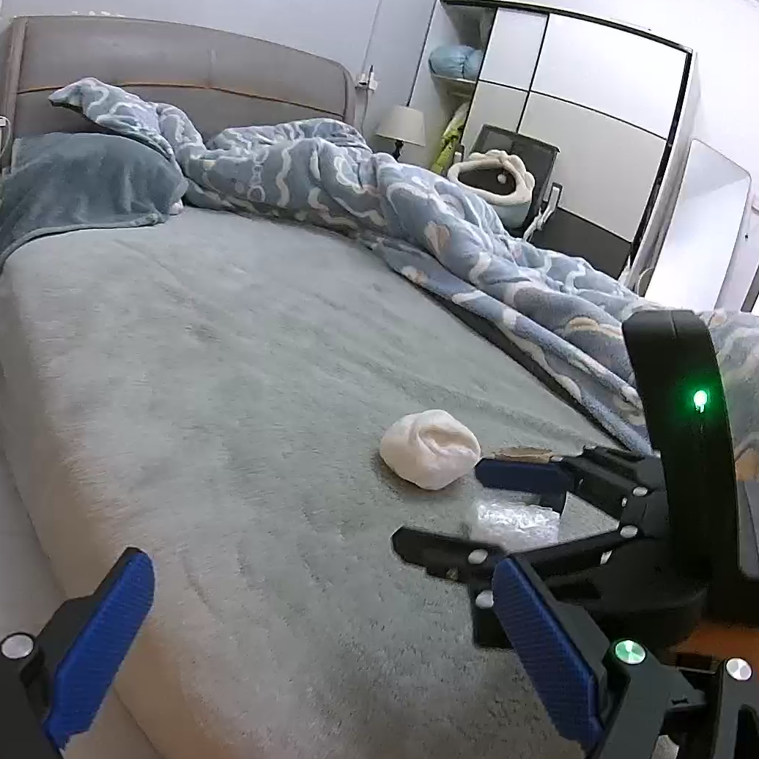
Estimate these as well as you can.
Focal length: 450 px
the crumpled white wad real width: 6 cm
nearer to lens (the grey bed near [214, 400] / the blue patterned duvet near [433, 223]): the grey bed
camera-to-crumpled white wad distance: 29 cm
